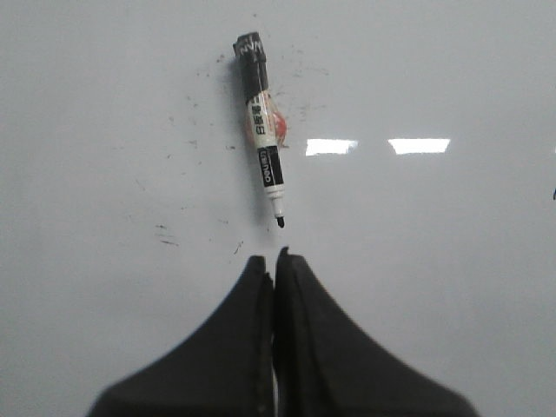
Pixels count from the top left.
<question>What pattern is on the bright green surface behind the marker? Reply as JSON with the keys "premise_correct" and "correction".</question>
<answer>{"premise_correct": false, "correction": "The surface is pale grey or white, not bright green, and has only a few scattered dark marks."}</answer>
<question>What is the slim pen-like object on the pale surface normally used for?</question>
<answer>Writing or drawing</answer>
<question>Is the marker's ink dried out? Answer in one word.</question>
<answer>Unknown</answer>
<question>Tell me if the spot at <333, 170> is beyond 20 centimetres from the camera.</question>
<answer>yes</answer>
<question>Straight-line distance, the spot at <510, 196> to the point located at <434, 261>? Answer in centimetres.</question>
<answer>~7.3 centimetres</answer>
